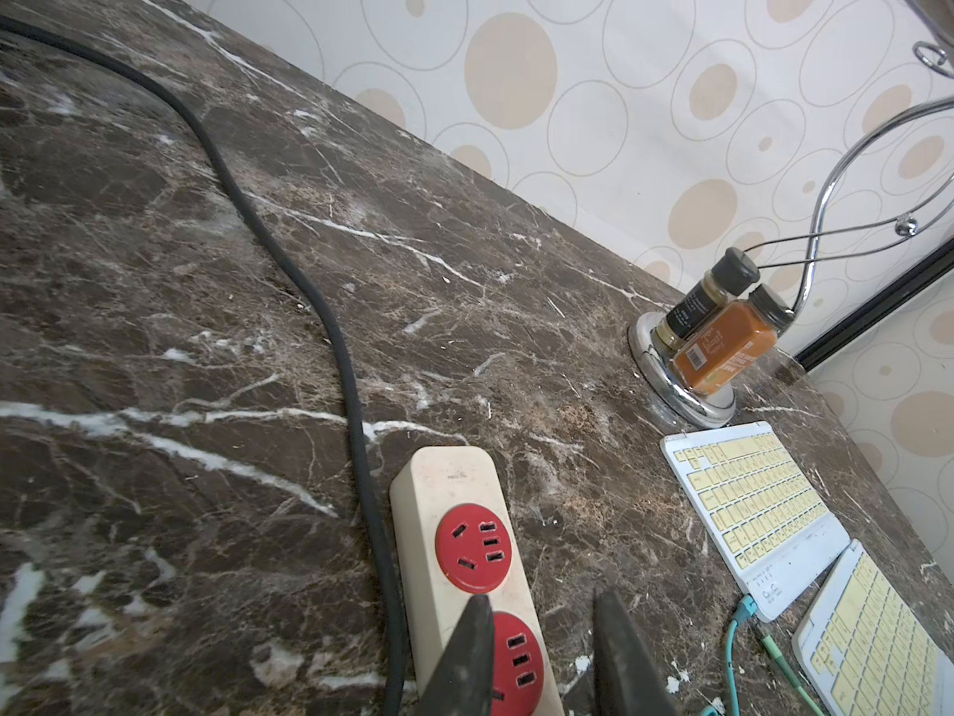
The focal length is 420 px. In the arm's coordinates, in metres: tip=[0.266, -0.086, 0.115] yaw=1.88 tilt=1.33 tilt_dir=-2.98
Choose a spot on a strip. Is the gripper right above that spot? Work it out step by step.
Strip: at (451, 497)
Where the gripper would land: (384, 712)
Offset right in the picture ~ 0.002 m
Offset up in the picture ~ 0.072 m
Picture right, in the arm's axes = (cos(yaw), sin(yaw)) = (cos(1.88), sin(1.88)) = (-0.304, 0.953)
Picture up, in the arm's axes = (-sin(yaw), cos(yaw)) = (-0.953, -0.304)
Move = offset right * picture right + offset up * picture up = 0.002 * (-0.304, 0.953) + 0.072 * (-0.953, -0.304) = (-0.069, -0.020) m
New position = tip + move = (0.266, -0.086) + (-0.069, -0.020) = (0.197, -0.106) m
Distance to move = sqrt((-0.069)**2 + (-0.020)**2) = 0.072 m
Lined up (within 0.02 m)? 0.072 >= 0.02, so no
